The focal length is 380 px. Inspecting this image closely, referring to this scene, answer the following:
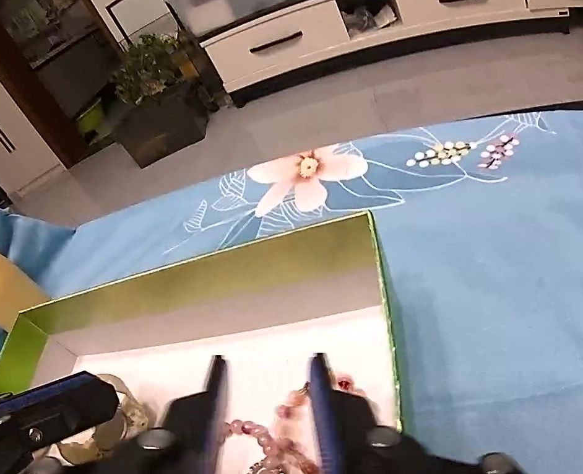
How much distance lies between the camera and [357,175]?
0.315 m

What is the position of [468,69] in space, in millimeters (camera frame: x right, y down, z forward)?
(691, -660, 1268)

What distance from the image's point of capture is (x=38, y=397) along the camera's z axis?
0.376 feet

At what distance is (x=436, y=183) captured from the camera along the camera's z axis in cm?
27.2

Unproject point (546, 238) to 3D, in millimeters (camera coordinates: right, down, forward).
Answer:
(162, -3, 202)

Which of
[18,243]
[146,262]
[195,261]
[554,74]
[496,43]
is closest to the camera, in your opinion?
[195,261]

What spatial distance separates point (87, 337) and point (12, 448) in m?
0.187

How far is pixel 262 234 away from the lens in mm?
307

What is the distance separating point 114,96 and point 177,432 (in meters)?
3.686

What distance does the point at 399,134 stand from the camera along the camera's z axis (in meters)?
0.329

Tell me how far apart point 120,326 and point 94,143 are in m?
2.738

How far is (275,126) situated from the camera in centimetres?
145.9

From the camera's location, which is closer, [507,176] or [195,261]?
[195,261]

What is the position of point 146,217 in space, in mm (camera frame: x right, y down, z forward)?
(-158, -24, 397)

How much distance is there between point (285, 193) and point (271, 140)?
1.101 metres

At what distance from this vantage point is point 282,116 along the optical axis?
149.8cm

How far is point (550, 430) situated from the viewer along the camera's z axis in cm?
13.1

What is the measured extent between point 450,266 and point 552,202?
95 millimetres

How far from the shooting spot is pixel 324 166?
1.097 feet

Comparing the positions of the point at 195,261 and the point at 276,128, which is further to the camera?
the point at 276,128

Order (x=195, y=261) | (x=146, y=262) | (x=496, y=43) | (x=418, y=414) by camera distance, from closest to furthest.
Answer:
(x=418, y=414), (x=195, y=261), (x=146, y=262), (x=496, y=43)

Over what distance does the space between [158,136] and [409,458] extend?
5.749 feet

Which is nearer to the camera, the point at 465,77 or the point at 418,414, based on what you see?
the point at 418,414
